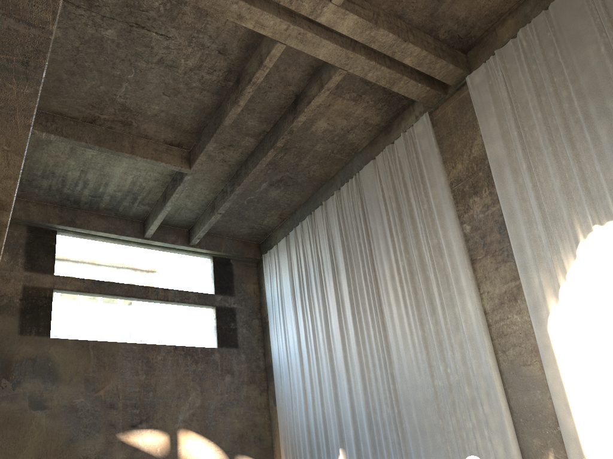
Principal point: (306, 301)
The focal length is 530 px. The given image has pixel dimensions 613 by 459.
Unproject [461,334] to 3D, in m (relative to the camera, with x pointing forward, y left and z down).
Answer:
(10.27, -3.03, 0.67)

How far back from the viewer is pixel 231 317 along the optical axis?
1679 cm

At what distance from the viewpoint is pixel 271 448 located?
1591cm

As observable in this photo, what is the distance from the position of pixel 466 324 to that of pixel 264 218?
836 centimetres

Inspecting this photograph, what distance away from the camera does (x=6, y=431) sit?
1233cm

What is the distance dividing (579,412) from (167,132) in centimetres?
1028

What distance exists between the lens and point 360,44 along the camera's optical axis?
10.3 m

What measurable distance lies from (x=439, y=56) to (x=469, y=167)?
2260 mm

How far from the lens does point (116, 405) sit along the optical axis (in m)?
13.9

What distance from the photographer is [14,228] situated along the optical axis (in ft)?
46.2

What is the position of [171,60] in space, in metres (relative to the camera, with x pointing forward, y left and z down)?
(10.40, 2.67, -4.75)

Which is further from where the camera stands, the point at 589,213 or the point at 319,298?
the point at 319,298

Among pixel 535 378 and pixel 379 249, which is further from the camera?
pixel 379 249

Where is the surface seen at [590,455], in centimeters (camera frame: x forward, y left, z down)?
(791, -427, 234)

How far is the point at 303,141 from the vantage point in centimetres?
1322

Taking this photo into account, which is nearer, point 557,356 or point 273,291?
point 557,356

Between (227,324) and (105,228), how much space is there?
4597 millimetres

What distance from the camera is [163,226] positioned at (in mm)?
16224

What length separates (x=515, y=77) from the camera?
980cm

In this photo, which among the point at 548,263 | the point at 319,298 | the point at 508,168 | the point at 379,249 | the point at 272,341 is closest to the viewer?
the point at 548,263

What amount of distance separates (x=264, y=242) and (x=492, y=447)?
35.0ft

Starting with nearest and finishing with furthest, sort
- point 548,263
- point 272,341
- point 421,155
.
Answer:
point 548,263 → point 421,155 → point 272,341

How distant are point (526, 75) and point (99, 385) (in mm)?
12161
